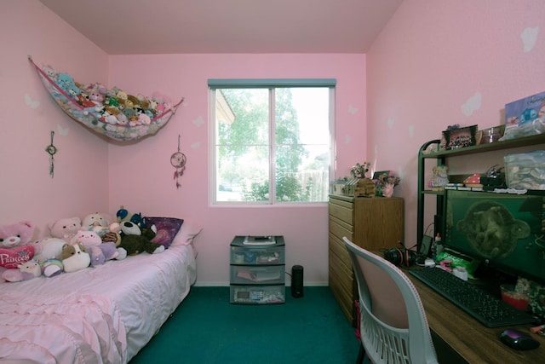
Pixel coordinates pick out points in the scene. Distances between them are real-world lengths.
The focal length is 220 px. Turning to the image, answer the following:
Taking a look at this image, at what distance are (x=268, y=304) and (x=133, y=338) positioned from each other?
1173 mm

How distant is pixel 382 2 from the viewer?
1783 mm

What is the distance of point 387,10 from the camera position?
1.87 m

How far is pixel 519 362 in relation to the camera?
603 mm

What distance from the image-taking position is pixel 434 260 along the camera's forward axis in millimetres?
1337

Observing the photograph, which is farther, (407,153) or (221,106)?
(221,106)

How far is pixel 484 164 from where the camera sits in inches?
46.1

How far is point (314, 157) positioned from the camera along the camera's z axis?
8.55 ft

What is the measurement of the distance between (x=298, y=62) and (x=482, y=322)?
8.44 feet

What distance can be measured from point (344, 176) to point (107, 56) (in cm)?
305

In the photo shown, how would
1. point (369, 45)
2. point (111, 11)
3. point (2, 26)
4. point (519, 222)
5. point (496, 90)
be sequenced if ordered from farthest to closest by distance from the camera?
point (369, 45)
point (111, 11)
point (2, 26)
point (496, 90)
point (519, 222)

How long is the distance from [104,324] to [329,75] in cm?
286

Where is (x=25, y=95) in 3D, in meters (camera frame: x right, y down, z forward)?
(-1.93, -0.67, 1.68)

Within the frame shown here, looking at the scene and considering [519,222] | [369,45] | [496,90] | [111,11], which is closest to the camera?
[519,222]

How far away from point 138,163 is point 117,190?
41 centimetres

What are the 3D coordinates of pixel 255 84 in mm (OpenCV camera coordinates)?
(-199, -1106, 2463)

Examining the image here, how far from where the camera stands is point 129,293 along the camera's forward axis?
4.61 ft

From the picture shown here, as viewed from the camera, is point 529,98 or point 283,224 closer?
point 529,98

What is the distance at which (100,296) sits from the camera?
49.8 inches

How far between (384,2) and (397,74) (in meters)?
0.57

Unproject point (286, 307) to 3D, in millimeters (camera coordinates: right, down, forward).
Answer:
(138, 1226, 2117)

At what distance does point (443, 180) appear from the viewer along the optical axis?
4.38 ft

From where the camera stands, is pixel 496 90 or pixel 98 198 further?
pixel 98 198
